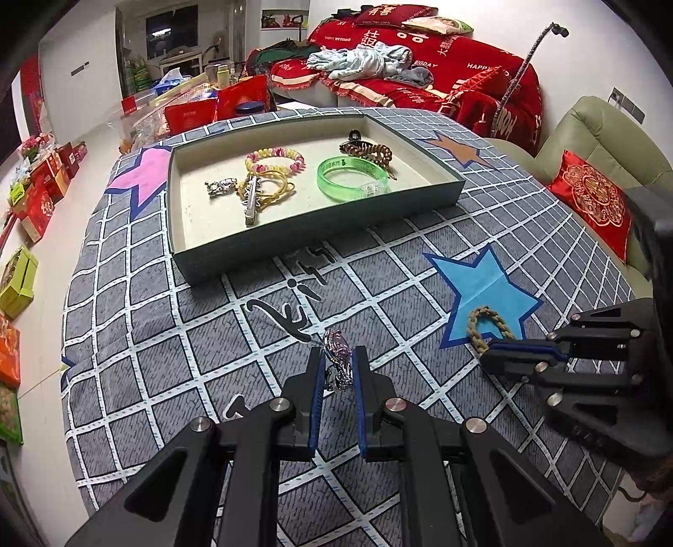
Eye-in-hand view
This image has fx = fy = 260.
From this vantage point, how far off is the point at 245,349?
roughly 15.4 centimeters

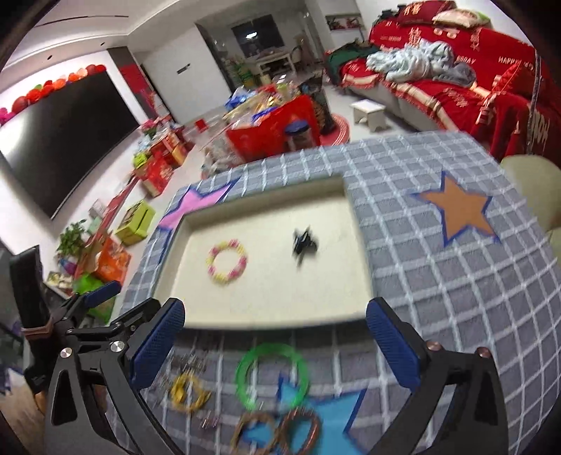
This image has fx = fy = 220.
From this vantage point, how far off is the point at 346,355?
roughly 18.1 centimeters

